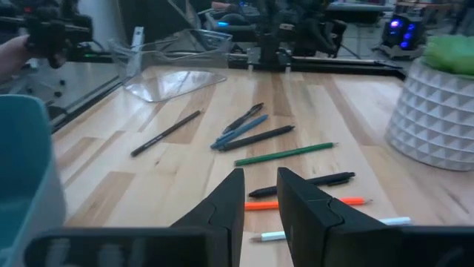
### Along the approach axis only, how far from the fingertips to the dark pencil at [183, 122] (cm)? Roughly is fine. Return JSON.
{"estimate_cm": 31}

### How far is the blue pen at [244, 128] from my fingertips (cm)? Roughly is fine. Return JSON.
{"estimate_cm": 30}

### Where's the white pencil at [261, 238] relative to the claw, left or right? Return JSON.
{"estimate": "right"}

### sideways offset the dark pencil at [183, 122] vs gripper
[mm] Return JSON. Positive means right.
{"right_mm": -109}

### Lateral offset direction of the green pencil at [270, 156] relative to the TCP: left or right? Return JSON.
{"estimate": "right"}

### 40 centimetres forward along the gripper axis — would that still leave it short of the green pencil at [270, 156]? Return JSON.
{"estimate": false}

